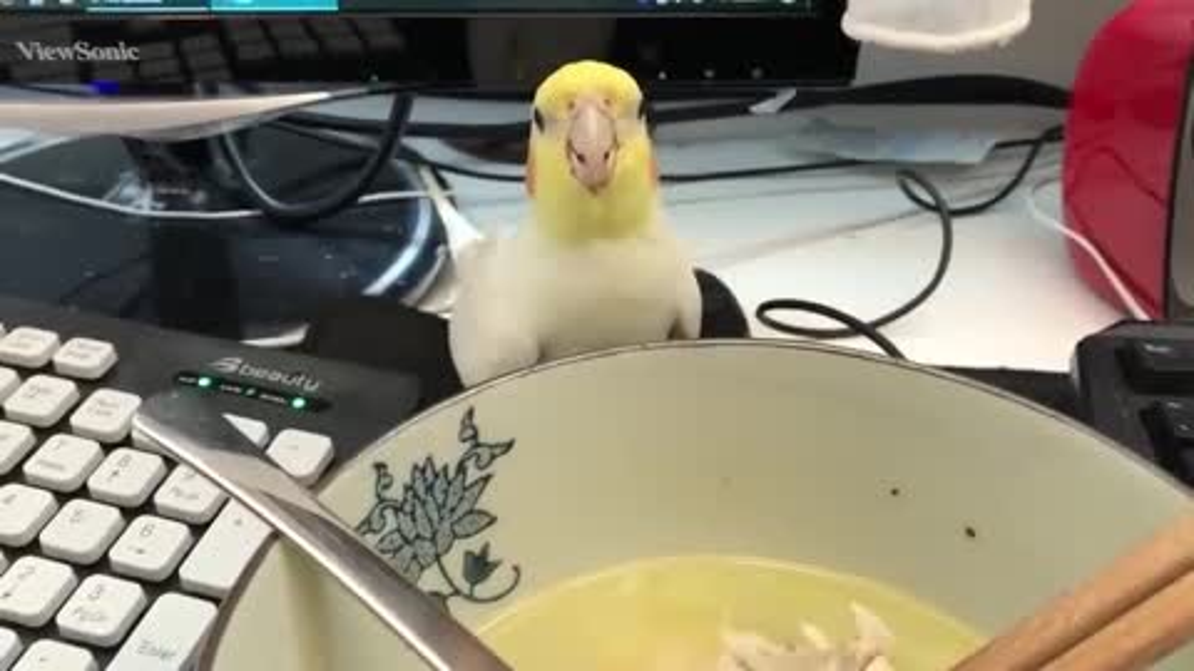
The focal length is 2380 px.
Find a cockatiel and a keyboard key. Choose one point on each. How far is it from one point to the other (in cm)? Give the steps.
Cockatiel: pixel (578, 239), depth: about 78.4 cm
Keyboard key: pixel (225, 552), depth: about 76.1 cm
Gap across the image: about 15.1 cm
Depth gap = 78.4 - 76.1 = 2.3 cm
Distance = sqrt(gap across the image^2 + depth gap^2) = sqrt(15.1^2 + 2.3^2) = 15.3 cm
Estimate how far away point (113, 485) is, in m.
0.78
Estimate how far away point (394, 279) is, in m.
0.95
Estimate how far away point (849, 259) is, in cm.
99.0
